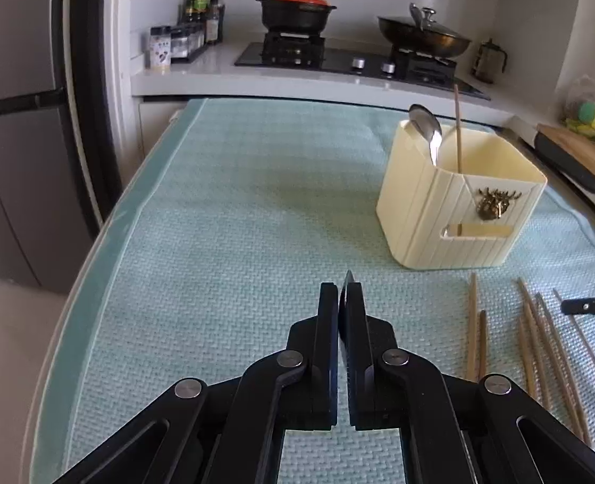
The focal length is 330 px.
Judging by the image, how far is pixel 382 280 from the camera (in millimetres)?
337

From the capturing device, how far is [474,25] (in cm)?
103.7

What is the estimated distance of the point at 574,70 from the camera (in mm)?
692

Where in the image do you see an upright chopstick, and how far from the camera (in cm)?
[459,133], 36.2 cm

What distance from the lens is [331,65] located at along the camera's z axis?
0.831 meters

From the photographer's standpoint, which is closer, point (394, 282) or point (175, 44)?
point (394, 282)

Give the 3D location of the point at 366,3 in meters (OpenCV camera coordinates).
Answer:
(0.244, -0.920, 1.011)

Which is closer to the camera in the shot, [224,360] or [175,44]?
[224,360]

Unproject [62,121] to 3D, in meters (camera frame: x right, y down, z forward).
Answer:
(-0.619, -0.283, 0.644)

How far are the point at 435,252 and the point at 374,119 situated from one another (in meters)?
0.453

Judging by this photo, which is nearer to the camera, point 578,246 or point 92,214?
point 578,246

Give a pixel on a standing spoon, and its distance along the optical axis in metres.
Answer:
(425,133), 0.353 metres

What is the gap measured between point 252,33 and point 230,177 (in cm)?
94.2

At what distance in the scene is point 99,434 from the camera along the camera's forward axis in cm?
18.6

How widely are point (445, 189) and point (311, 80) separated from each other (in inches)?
21.10

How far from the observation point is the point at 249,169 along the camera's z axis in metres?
0.480

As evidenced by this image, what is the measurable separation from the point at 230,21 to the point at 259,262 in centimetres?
112.5

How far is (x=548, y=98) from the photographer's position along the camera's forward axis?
79.6cm

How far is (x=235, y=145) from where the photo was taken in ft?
1.765
